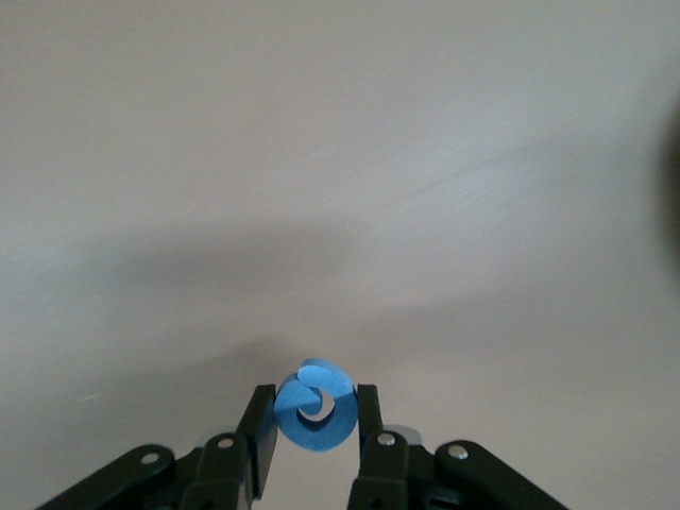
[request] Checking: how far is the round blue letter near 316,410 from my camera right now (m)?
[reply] 0.150m
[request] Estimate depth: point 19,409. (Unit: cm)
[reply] 22.0cm
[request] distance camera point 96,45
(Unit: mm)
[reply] 209mm
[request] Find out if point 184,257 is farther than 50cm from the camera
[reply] No
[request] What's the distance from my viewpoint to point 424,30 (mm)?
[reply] 218mm
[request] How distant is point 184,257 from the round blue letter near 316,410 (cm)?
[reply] 11.6cm
